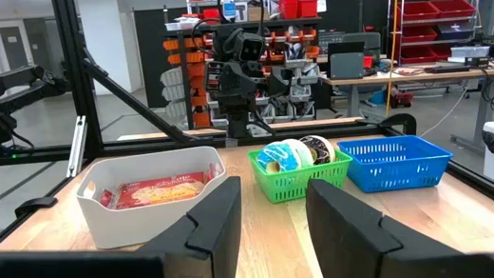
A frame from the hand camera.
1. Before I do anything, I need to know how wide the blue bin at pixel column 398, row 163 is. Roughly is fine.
15 centimetres
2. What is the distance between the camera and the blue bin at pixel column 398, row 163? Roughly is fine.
47 centimetres
